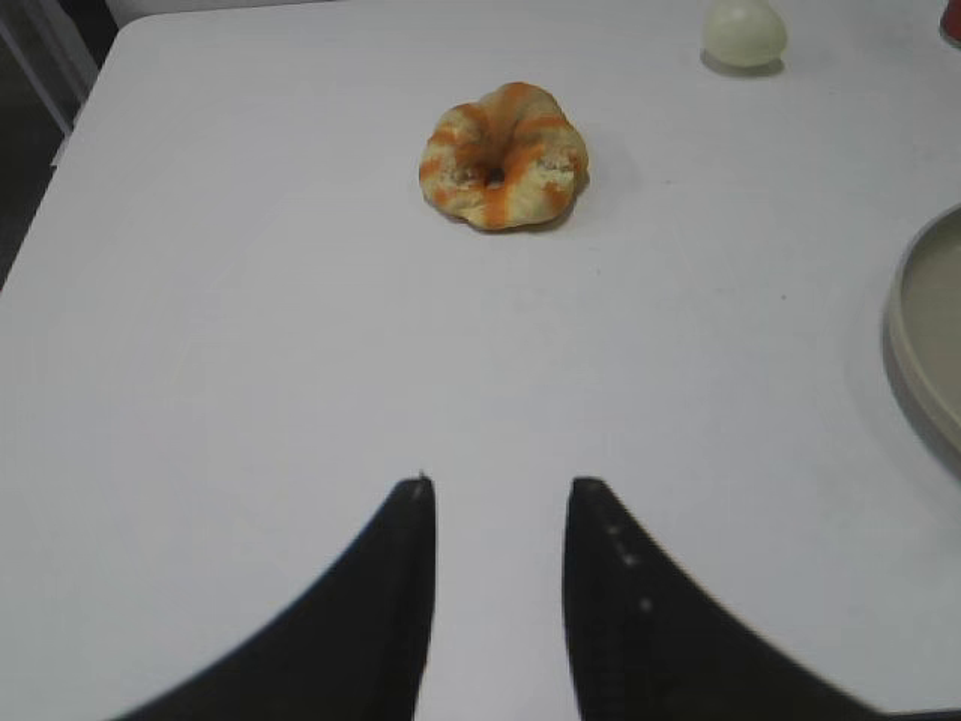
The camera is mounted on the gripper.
The width of the pastry is 10 centimetres.
From the viewpoint of this photo, the pastry is 45 centimetres away.
